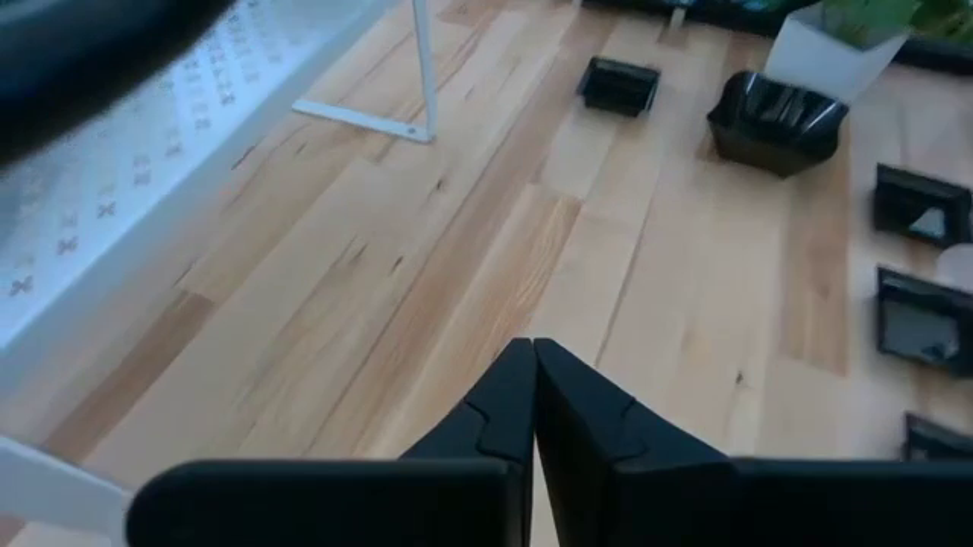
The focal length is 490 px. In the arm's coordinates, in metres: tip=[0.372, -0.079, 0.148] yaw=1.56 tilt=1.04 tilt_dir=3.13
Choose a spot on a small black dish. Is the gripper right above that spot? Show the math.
Small black dish: pixel (776, 120)
Where the gripper would land: (513, 529)
Error right in the image ~ 0.213 m
Error up in the image ~ 0.285 m
Image right, in the arm's axes = (cos(yaw), sin(yaw)) = (cos(1.56), sin(1.56)) = (0.011, 1.000)
Image up, in the arm's axes = (-sin(yaw), cos(yaw)) = (-1.000, 0.011)
Move = error right * image right + error up * image up = 0.213 * (0.011, 1.000) + 0.285 * (-1.000, 0.011) = (-0.283, 0.216) m
New position = tip + move = (0.372, -0.079) + (-0.283, 0.216) = (0.089, 0.137) m
Length of the move = sqrt((-0.283)**2 + 0.216**2) = 0.356 m
Lined up (within 0.02 m)? 0.356 >= 0.02, so no
